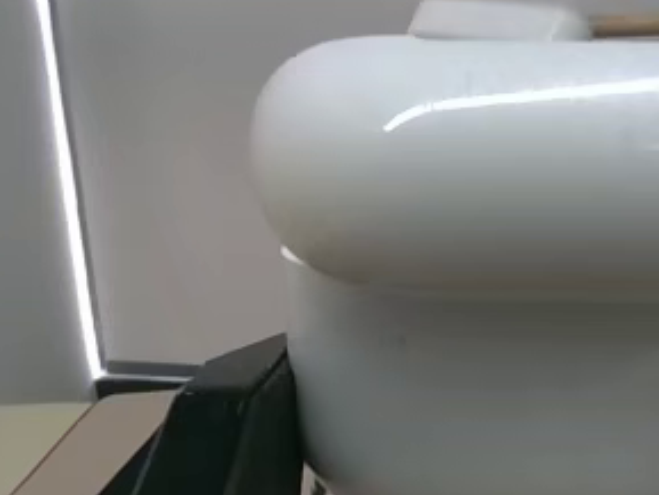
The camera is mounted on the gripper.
the point at (641, 240) distance to camera (inches) = 2.8
the point at (434, 44) camera range (inches) = 3.1
depth at the point at (555, 439) (inches) = 3.3
the point at (338, 363) distance to camera (inches) = 3.4
